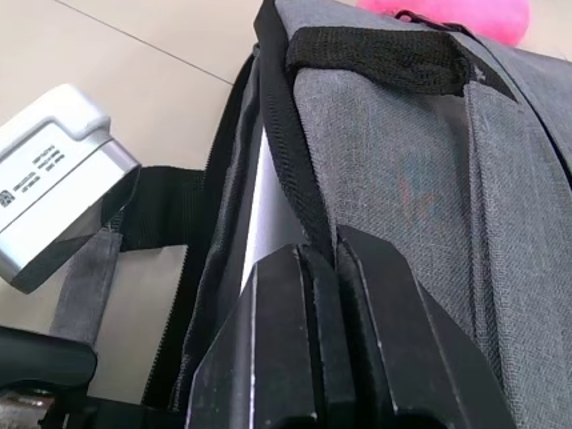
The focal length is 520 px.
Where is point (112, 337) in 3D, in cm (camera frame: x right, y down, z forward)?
(-6.7, 4.8, 20.1)

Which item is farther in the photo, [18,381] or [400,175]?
[400,175]

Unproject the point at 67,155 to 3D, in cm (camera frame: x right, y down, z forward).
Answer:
(-5.3, -1.4, 12.5)

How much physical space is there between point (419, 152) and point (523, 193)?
0.99 inches

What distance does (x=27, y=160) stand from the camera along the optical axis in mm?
120

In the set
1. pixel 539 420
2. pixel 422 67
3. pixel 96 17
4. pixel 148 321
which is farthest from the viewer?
pixel 96 17

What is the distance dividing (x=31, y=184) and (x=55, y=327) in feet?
0.318

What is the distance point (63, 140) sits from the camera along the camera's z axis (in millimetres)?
127

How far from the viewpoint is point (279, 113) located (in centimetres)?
12.1

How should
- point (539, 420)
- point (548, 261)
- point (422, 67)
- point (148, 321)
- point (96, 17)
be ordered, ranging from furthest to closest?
point (96, 17) → point (148, 321) → point (422, 67) → point (548, 261) → point (539, 420)

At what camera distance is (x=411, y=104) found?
135 mm

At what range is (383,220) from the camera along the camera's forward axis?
0.107m

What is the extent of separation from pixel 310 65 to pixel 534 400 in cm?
8.9

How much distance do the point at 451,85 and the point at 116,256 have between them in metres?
0.151

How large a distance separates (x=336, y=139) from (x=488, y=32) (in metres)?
0.251

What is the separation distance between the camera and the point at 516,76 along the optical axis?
168 millimetres

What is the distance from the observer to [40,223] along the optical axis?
0.116 meters

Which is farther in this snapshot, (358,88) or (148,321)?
(148,321)

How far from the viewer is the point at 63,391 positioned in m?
0.096

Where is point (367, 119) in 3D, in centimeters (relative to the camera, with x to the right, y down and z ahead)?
(1.9, -2.3, 12.5)

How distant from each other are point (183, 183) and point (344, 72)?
12.5 cm

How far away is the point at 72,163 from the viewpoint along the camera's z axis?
0.125 meters

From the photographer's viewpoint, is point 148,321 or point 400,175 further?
point 148,321
